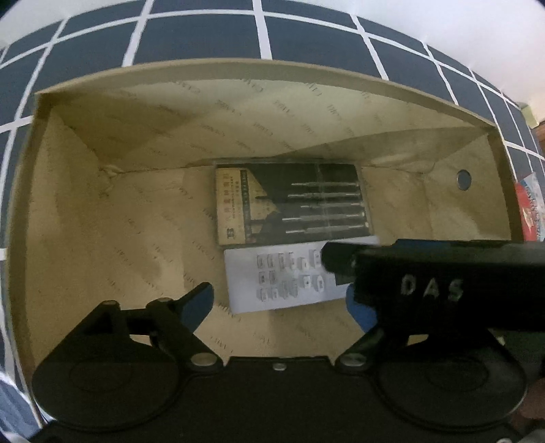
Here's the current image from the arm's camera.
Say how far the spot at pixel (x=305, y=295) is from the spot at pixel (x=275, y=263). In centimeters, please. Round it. 3 cm
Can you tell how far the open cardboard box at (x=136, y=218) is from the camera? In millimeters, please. 173 mm
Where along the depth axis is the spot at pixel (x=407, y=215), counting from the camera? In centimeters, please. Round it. 23 cm
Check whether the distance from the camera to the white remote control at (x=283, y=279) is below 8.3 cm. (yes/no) no
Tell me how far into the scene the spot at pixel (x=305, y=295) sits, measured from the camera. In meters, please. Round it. 0.17 m
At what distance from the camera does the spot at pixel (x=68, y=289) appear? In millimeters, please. 107 mm
